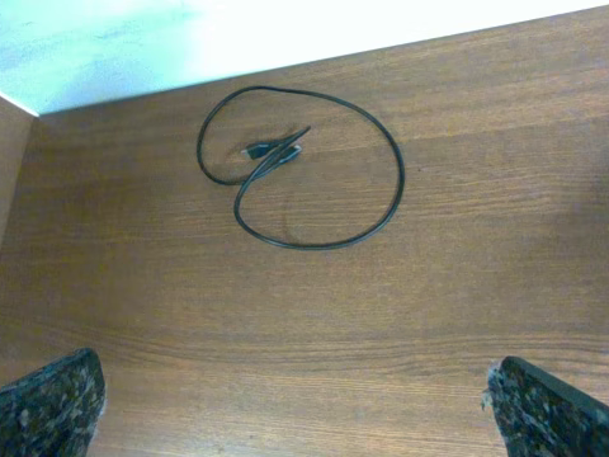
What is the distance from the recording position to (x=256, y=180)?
1.845 feet

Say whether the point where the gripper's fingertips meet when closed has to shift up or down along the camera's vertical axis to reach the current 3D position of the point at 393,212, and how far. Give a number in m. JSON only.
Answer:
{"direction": "up", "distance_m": 0.053}

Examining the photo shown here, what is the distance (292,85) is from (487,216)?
323mm

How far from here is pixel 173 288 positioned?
1.817 ft

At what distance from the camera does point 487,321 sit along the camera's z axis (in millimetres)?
423

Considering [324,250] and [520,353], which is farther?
[324,250]

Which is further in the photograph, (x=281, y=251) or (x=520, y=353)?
(x=281, y=251)

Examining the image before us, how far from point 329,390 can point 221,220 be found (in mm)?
260

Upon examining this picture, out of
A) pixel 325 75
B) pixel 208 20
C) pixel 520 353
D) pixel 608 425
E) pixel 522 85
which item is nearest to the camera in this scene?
pixel 608 425

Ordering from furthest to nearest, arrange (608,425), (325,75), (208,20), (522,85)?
(325,75), (208,20), (522,85), (608,425)

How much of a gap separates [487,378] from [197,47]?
1.815 feet

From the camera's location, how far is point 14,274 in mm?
654

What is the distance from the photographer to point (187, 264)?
0.558 meters

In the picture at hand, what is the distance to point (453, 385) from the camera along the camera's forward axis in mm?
416

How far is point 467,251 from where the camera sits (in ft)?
1.475

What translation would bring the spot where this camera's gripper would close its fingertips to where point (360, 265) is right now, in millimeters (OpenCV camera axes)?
(67, 10, 388)

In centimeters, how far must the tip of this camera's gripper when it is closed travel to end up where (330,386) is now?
38.5

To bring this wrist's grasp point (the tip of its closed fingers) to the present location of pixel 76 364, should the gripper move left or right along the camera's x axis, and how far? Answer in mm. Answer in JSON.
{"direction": "left", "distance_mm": 46}

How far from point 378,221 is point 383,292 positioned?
0.085 m

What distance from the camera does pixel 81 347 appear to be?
57.3 centimetres

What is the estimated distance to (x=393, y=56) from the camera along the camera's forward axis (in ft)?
1.812

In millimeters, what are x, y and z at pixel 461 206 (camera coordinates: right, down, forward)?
(178, -25, 466)

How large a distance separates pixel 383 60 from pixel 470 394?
42.4 cm

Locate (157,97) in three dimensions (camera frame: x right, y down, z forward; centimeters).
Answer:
(-23.9, -21.4, 67.2)

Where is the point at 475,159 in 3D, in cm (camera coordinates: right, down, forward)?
(19.9, -8.0, 47.7)

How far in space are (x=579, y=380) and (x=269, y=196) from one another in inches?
15.55

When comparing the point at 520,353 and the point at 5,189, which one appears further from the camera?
the point at 5,189
